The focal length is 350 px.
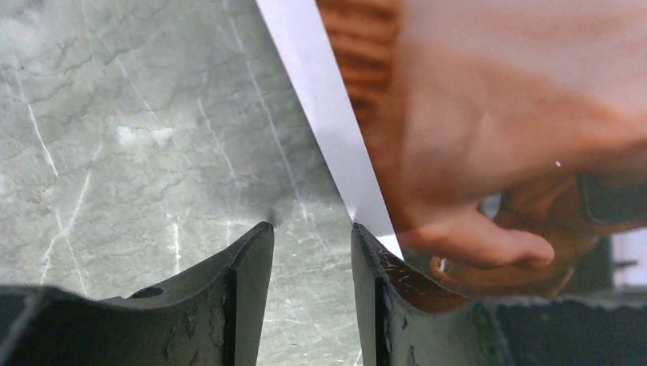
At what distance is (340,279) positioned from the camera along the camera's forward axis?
17.2 cm

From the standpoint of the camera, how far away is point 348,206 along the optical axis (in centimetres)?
14.6

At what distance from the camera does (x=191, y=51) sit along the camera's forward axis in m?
0.116

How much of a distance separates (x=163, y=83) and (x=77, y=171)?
0.195 ft

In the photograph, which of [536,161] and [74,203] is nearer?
[536,161]

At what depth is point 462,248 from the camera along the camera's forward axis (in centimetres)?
14.6

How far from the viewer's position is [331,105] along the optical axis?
122 millimetres

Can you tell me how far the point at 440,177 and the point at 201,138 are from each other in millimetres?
93

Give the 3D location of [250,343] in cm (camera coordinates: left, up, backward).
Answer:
(2.2, -4.7, -10.1)

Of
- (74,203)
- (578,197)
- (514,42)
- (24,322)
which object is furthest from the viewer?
(74,203)

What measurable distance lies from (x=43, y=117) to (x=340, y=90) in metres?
0.113

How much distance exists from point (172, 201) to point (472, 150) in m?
0.123

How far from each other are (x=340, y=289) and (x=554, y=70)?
13.0 cm

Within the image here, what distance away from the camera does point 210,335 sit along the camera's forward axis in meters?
0.066

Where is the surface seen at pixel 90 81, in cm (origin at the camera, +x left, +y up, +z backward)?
(8.3, 3.6, -12.3)

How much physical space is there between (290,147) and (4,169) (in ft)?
0.399

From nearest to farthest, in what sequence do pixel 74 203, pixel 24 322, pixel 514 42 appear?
pixel 24 322 → pixel 514 42 → pixel 74 203

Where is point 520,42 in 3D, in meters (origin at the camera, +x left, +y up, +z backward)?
(-0.060, 0.043, -0.105)

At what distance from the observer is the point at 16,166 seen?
0.470 feet

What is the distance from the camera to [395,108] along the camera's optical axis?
0.120 m

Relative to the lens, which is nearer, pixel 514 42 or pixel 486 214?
pixel 514 42

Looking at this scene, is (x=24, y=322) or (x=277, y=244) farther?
(x=277, y=244)

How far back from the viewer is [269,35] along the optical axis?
112 millimetres
